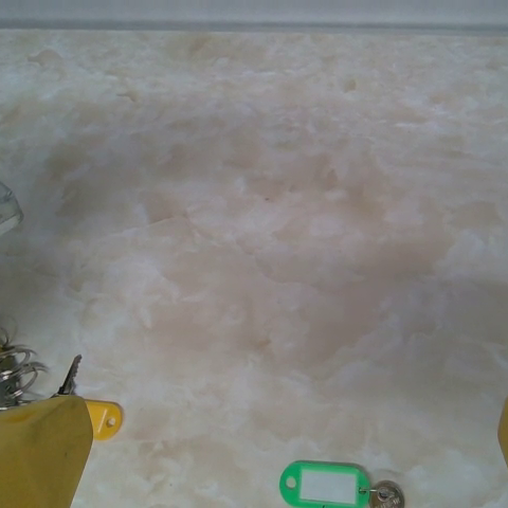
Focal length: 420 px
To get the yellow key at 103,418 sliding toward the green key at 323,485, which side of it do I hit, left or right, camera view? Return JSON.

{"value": "left"}

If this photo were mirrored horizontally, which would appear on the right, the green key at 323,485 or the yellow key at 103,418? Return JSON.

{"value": "the yellow key"}

